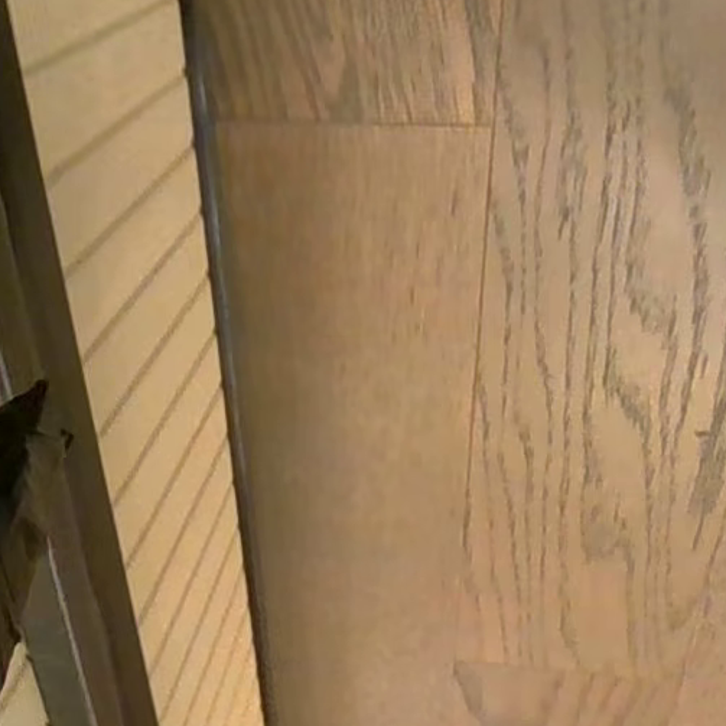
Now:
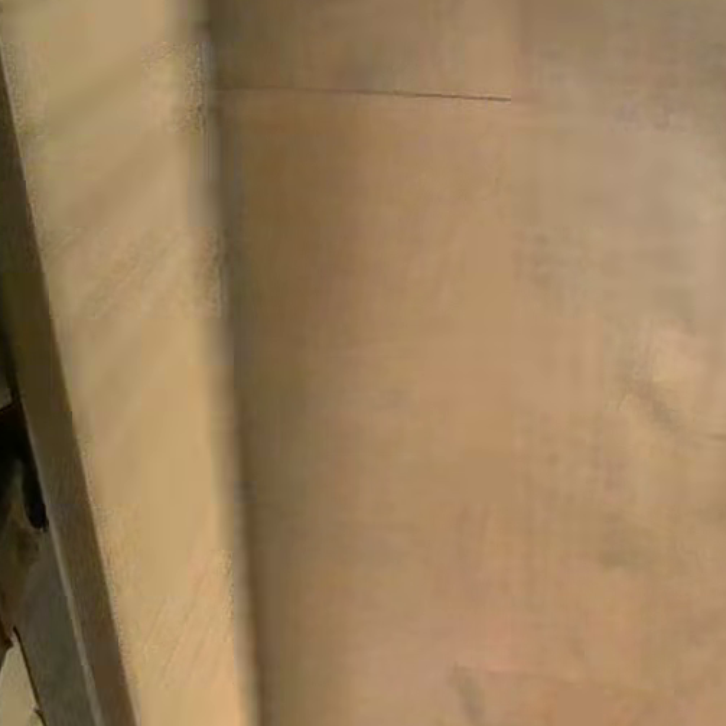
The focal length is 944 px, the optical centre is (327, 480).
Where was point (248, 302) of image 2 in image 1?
[242, 318]
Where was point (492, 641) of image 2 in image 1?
[486, 633]
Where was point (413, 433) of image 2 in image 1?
[400, 436]
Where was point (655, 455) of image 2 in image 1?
[628, 448]
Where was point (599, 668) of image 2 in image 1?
[589, 656]
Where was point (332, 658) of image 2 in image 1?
[335, 656]
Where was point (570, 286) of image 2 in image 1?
[539, 292]
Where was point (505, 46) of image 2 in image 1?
[467, 76]
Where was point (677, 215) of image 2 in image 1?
[633, 224]
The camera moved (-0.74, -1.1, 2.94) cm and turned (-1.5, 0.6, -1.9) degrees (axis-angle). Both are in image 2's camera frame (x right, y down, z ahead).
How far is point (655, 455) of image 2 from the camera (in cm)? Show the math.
Same point in image 1: (628, 448)
Lens distortion: small
Without the rotation = (628, 448) rotated by (1.5, -0.6, 1.9) degrees = (619, 433)
Shift in x = 619 − 655 = -36 px
Pixels from centre = 619 − 327 = 292 px
Depth = (focal length × move right − pixels from centre × move ahead) ÷ shift = (944 × (-0.74) − 292 × 2.94) ÷ (-36) = (-698.56 − 858.48) ÷ (-36) = -1557.04 ÷ (-36) = 43.3 cm
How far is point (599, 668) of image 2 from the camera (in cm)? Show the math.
Same point in image 1: (589, 656)
Lens distortion: small
Without the rotation = (589, 656) rotated by (1.5, -0.6, 1.9) degrees = (572, 638)
Shift in y = 638 − 668 = -30 px
Pixels from centre = 638 − 480 = 158 px
Depth = (focal length × move down − pixels from centre × move ahead) ÷ shift = (944 × (-1.1) − 158 × 2.94) ÷ (-30) = (-1038.4 − 464.52) ÷ (-30) = -1502.92 ÷ (-30) = 50.1 cm
